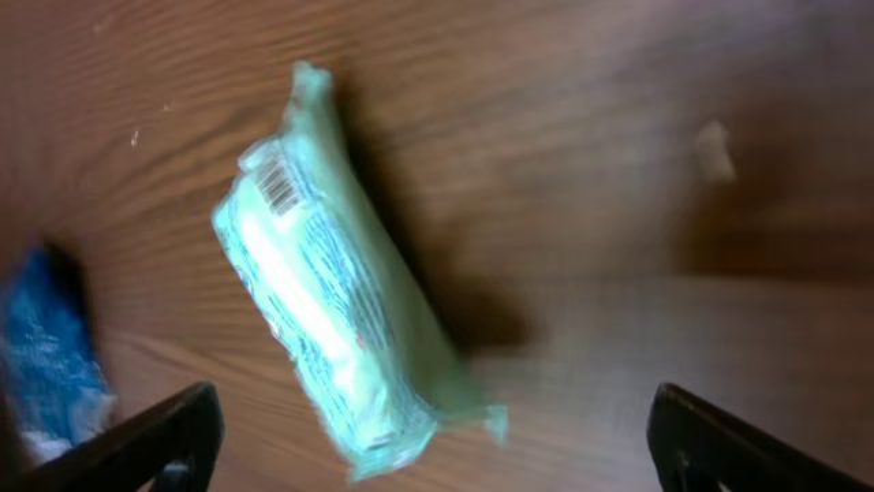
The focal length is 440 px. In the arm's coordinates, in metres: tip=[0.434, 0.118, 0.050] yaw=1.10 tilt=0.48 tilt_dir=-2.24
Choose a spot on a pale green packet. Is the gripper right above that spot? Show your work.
Pale green packet: at (389, 387)
Where the gripper would land: (514, 299)
Gap right in the picture ~ -0.029 m
Gap up in the picture ~ -0.023 m
Picture right, in the arm's axes = (cos(yaw), sin(yaw)) = (cos(1.10), sin(1.10)) = (0.454, 0.891)
Picture up, in the arm's axes = (-sin(yaw), cos(yaw)) = (-0.891, 0.454)
Move = gap right * picture right + gap up * picture up = -0.029 * (0.454, 0.891) + (-0.023) * (-0.891, 0.454) = (0.007, -0.036) m
Goal = tip + move = (0.434, 0.118) + (0.007, -0.036) = (0.441, 0.082) m
Length of the move = sqrt(0.007**2 + (-0.036)**2) = 0.037 m
Lined up (within 0.02 m)? 0.037 >= 0.02, so no
